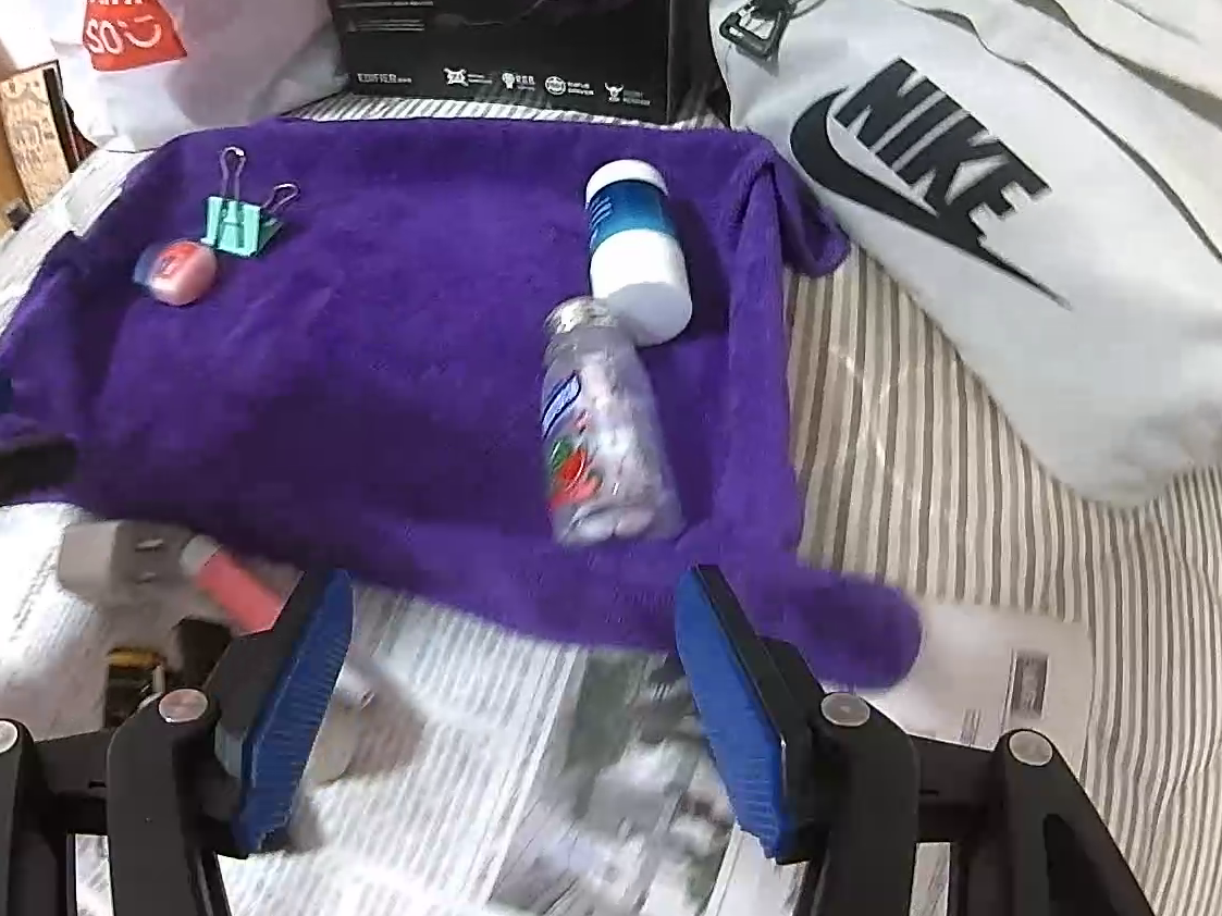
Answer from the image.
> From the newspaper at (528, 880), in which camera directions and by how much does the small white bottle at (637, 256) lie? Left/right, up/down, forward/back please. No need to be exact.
right 4cm, up 19cm and forward 8cm
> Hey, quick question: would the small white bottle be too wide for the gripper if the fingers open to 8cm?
no
